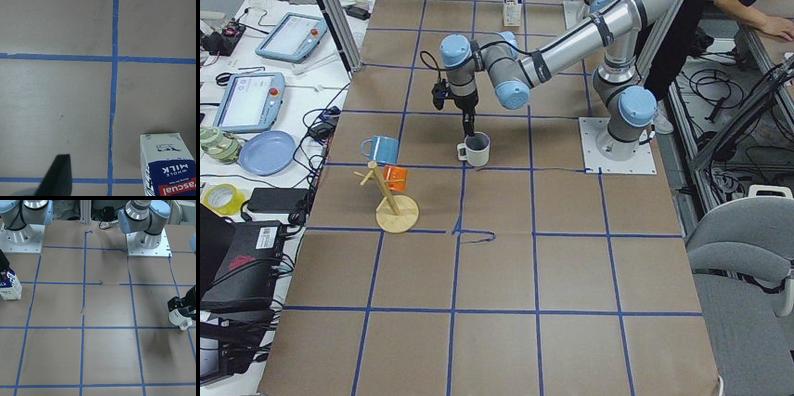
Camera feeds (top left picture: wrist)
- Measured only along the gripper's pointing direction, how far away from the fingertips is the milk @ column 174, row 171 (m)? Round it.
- approx. 0.20m
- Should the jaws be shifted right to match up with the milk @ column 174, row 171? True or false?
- true
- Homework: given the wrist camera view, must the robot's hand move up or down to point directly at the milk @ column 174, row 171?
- down
